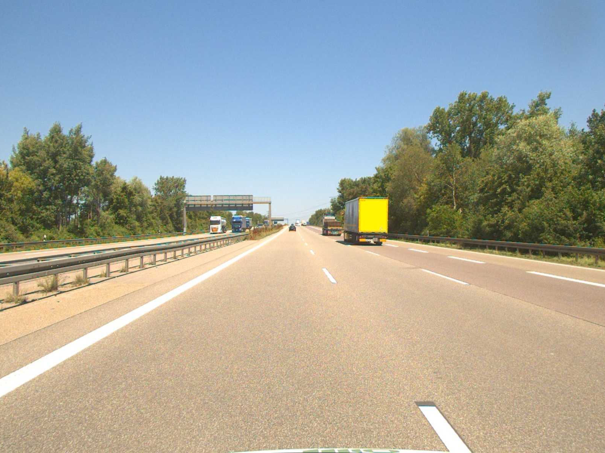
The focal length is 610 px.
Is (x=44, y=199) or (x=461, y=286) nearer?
(x=461, y=286)

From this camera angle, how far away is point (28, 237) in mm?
66733

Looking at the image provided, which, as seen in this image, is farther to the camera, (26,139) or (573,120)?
(26,139)

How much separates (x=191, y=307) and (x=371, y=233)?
44.1m

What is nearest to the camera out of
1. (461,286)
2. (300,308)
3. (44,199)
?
(300,308)

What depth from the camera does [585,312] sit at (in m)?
11.3

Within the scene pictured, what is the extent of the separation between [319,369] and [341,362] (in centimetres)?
41

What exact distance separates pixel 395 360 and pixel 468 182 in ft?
172

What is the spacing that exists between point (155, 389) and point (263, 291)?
8.78 metres

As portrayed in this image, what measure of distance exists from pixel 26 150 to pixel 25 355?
75.0 metres

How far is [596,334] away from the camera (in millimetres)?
8907

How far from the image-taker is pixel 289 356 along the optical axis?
7243 mm

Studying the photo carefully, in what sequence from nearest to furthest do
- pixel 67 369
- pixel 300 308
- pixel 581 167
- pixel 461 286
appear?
1. pixel 67 369
2. pixel 300 308
3. pixel 461 286
4. pixel 581 167

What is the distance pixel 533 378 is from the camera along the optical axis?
20.8 ft

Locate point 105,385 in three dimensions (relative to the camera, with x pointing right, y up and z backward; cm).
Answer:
(-188, -145, -591)

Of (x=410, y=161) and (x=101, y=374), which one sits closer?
(x=101, y=374)

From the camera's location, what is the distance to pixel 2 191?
59996 millimetres

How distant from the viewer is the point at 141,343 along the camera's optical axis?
7.99 metres

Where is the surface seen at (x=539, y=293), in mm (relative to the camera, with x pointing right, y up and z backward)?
(5735, -1542, -14673)

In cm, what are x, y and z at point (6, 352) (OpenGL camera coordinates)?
(-351, -143, -736)

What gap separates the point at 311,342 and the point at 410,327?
6.67ft

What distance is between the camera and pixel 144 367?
665 centimetres

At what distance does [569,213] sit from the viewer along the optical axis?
3276cm
